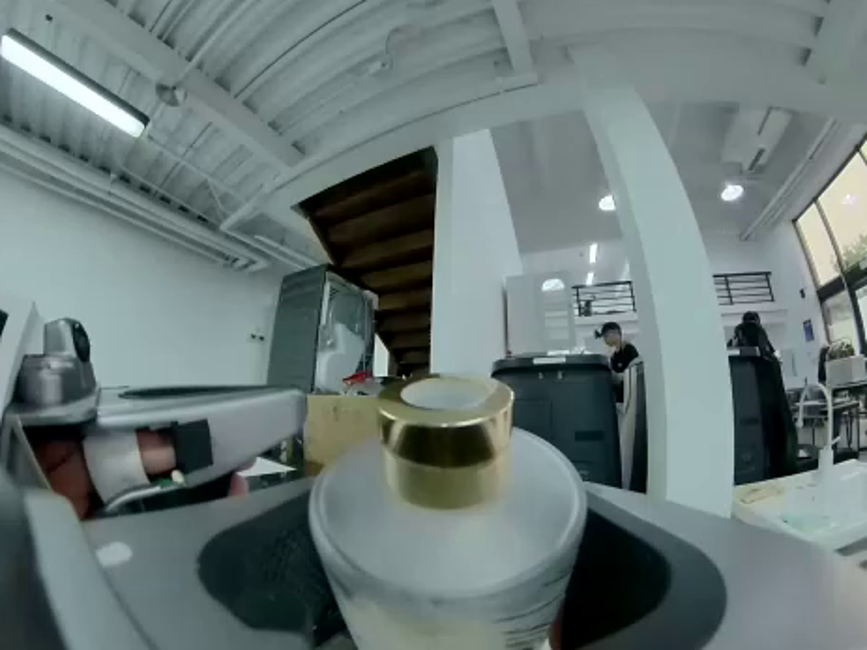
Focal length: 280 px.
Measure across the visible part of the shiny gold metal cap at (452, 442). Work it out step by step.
True span ≈ 2.7 cm
Edges: (382, 442), (508, 442)
Span in the image = 508 - 382 = 126 px
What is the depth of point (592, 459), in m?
1.006
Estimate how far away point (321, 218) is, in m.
2.252
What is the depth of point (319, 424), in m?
1.151
